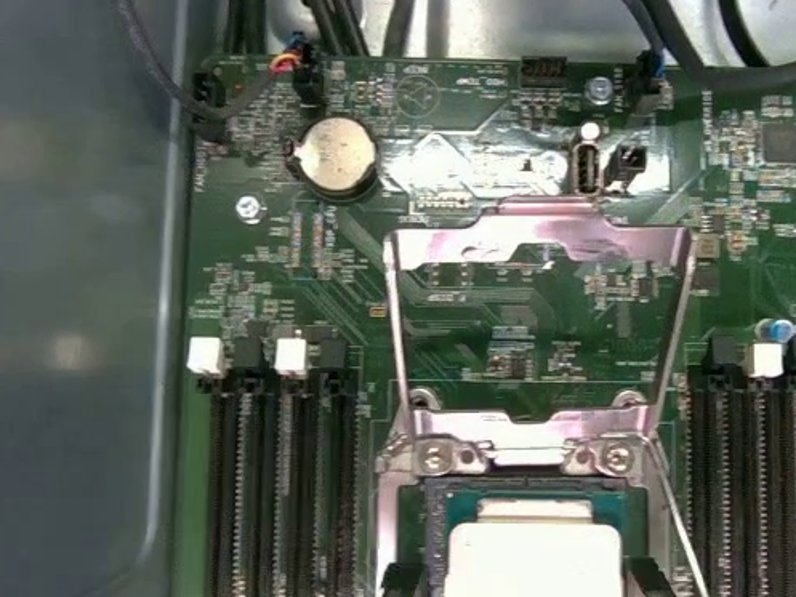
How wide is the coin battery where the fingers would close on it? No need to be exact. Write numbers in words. twenty-one millimetres
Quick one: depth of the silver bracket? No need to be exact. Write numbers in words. one hundred sixty-four millimetres
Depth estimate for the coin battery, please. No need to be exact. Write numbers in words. one hundred sixty-seven millimetres
